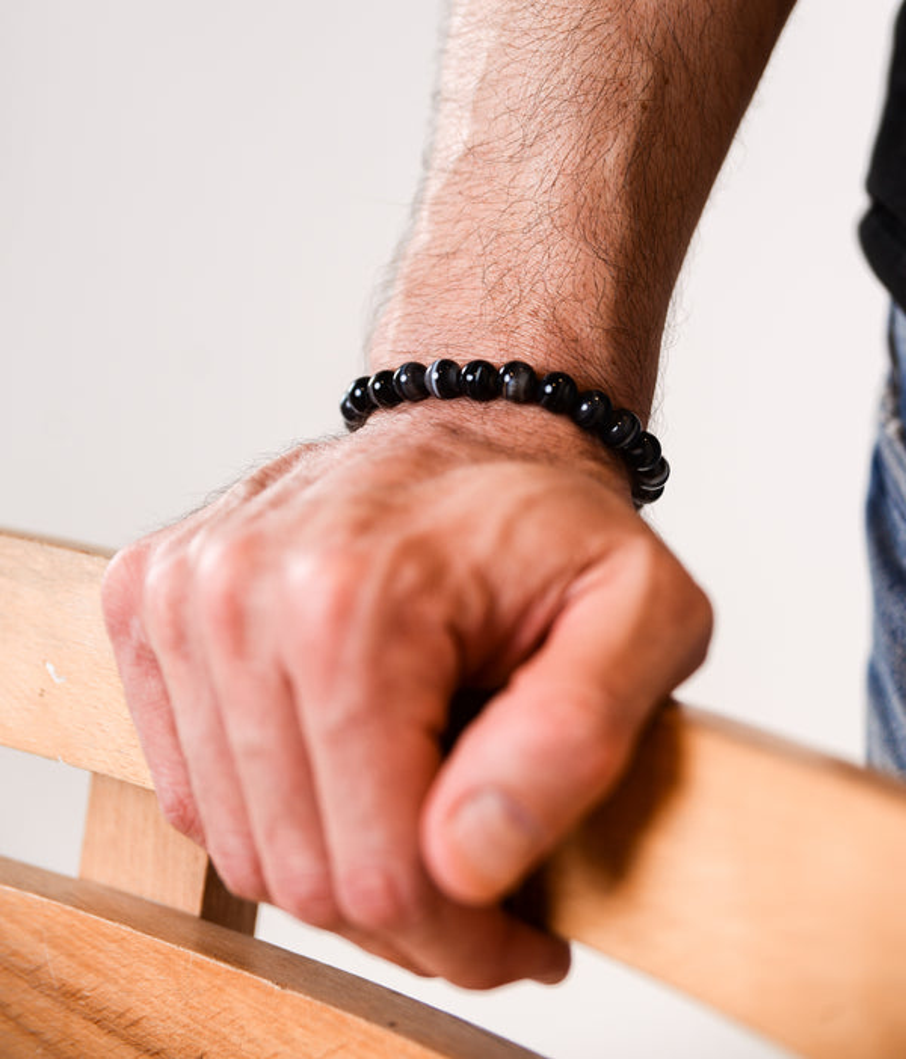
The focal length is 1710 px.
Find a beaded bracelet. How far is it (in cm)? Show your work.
Position in the image: (518, 392)
Endpoints: (355, 380), (660, 447)
Size in pixels = sqrt((660 - 355)**2 + (447 - 380)**2) = 312 px
True size ~ 7.0 cm
Distance from the camera = focal length * true size / size in pixels = 1710 * 7.0 / 312 = 38.4 cm
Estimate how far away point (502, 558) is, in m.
0.288
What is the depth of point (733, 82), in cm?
44.3
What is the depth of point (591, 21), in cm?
43.1
